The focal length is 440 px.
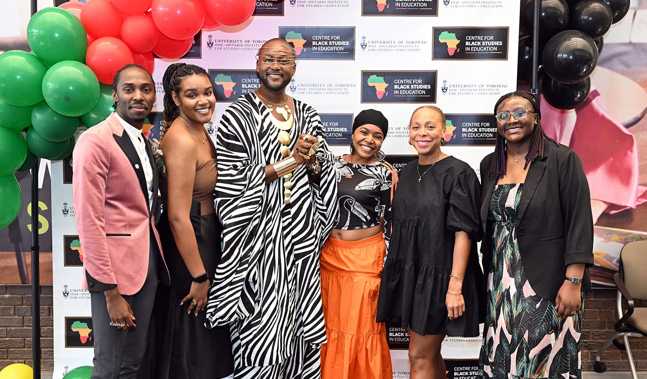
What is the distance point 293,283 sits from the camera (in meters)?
2.51

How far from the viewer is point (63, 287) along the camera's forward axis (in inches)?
141

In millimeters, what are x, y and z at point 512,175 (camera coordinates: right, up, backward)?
(1057, 78, -2431)

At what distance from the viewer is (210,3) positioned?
9.21ft

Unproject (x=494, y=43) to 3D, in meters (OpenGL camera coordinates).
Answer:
(1.38, 1.18, -3.53)

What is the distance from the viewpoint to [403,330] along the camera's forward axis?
377cm

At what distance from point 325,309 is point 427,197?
38.7 inches

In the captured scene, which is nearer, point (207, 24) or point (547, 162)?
point (547, 162)

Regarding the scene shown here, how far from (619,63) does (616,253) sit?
1660 millimetres

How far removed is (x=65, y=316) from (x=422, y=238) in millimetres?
3017

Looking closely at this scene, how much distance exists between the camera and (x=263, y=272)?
2.40m

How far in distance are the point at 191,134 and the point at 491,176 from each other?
1.71 metres

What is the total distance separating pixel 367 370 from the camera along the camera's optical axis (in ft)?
9.04

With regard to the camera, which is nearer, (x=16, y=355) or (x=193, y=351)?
(x=193, y=351)

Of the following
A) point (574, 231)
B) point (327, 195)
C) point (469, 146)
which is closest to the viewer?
point (574, 231)

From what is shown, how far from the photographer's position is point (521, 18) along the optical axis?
354 cm

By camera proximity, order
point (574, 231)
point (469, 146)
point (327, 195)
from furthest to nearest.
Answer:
point (469, 146) > point (327, 195) > point (574, 231)

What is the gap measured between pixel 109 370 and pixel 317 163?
1.49 m

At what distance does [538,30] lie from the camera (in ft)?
11.1

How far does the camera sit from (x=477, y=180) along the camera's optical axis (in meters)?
2.55

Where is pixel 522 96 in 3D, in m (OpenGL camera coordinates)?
(1.10, 0.51, -2.40)

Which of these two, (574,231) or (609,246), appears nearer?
(574,231)

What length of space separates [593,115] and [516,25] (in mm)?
1102
